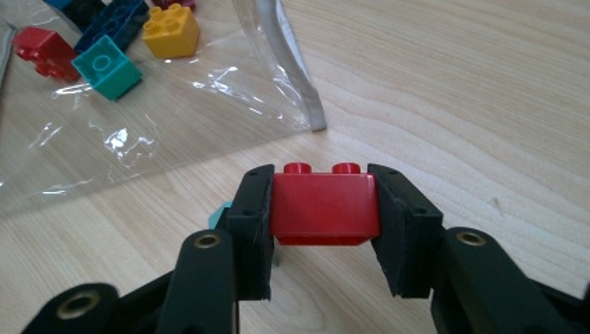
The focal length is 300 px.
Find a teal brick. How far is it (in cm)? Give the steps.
Pixel: (107, 70)
Endpoints: (91, 84), (124, 54)
Apparent span = √((124 - 91)² + (84 - 54)²) = 45 px
True span ≈ 3.1 cm
Distance from the camera = focal length · true span / apparent span = 300 · 3.1 / 45 = 20.7 cm
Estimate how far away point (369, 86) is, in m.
0.198
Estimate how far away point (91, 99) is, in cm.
23.2
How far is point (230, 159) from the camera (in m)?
0.192
